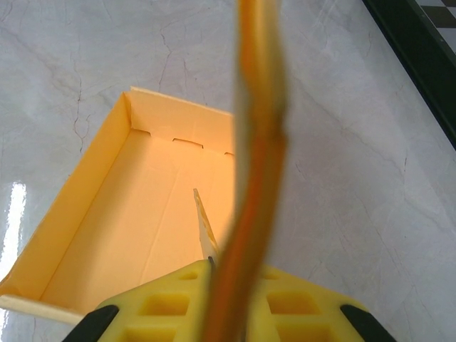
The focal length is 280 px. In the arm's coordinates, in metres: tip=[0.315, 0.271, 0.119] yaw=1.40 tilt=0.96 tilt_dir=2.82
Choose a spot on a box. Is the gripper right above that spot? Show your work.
Box: at (117, 229)
Spot straight below the gripper: (195, 299)
Gap right in the image ≈ -0.056 m
Gap up in the image ≈ 0.043 m
Image right, in the arm's axes = (cos(yaw), sin(yaw)) = (cos(1.40), sin(1.40)) = (0.170, 0.985)
Image up, in the arm's axes = (-sin(yaw), cos(yaw)) = (-0.985, 0.170)
Move = gap right × image right + gap up × image up = -0.056 × (0.170, 0.985) + 0.043 × (-0.985, 0.170) = (-0.052, -0.048) m
New position = tip + move = (0.315, 0.271) + (-0.052, -0.048) = (0.263, 0.223) m
Distance to move = √((-0.052)² + (-0.048)²) = 0.071 m
Lined up (within 0.02 m)? 0.071 ≥ 0.02, so no
